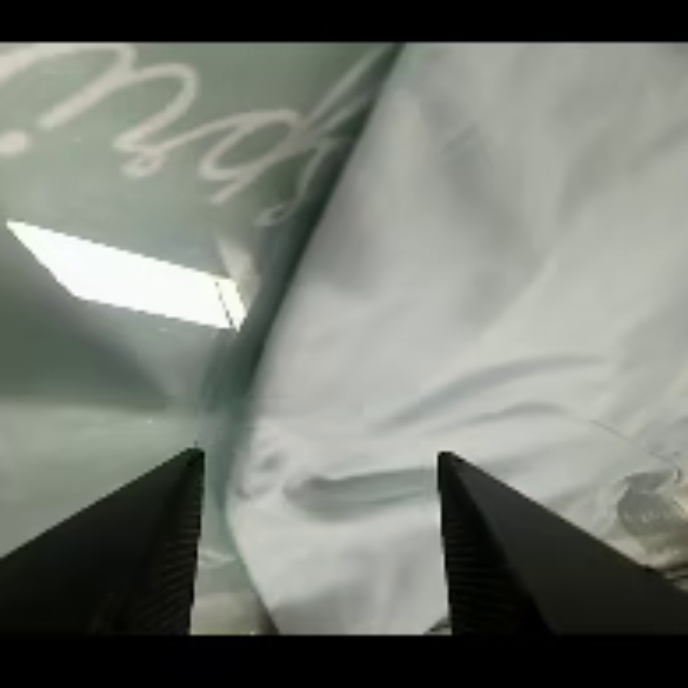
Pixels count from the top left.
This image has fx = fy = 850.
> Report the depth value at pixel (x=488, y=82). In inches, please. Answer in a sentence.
Seen from the camera, pixel (x=488, y=82) lies at a depth of 6.3 in.
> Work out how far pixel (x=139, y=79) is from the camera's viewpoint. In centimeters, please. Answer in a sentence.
From where the picture was taken, pixel (x=139, y=79) is about 11.9 cm away.
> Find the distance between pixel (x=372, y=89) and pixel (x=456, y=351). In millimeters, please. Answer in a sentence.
The real-world distance between pixel (x=372, y=89) and pixel (x=456, y=351) is approximately 95 mm.
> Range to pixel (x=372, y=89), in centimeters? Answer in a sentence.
The distance between the lens and pixel (x=372, y=89) is 14.3 cm.
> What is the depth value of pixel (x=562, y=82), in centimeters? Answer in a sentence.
The depth of pixel (x=562, y=82) is 17.1 cm.
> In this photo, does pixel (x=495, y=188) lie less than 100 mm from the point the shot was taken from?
No.
